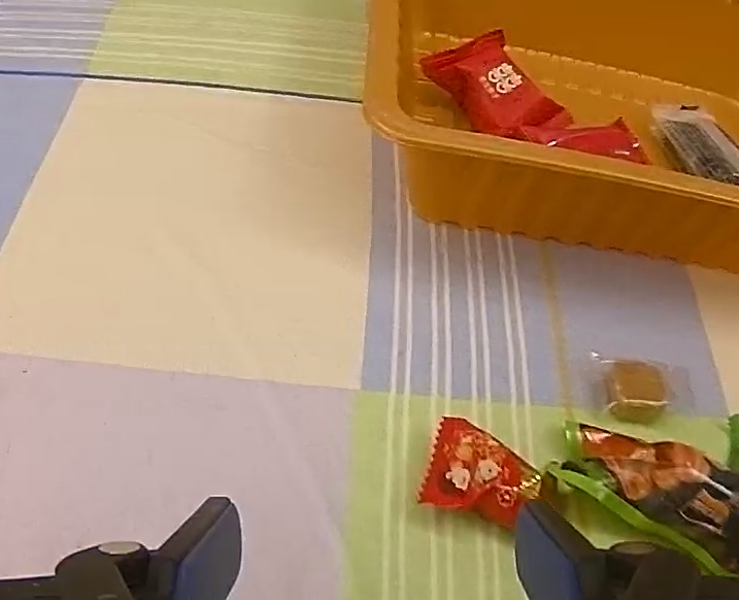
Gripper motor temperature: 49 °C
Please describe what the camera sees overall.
An orange-yellow plastic tray holding red packets and a clear-and-black packet sits on a cloth with pastel patches. More wrapped items lie on the cloth in front of the tray, including a red one, a small brown one in clear wrap and some with green edges. Two dark gripper fingers show at the bottom of the view.
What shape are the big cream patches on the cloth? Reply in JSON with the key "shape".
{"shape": "rectangular"}
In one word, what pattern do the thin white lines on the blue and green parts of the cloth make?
Stripes
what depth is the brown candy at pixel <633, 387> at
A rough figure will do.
Maybe 27 centimetres.
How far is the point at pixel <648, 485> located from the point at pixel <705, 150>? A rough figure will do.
roughly 21 centimetres
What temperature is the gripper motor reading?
49 °C
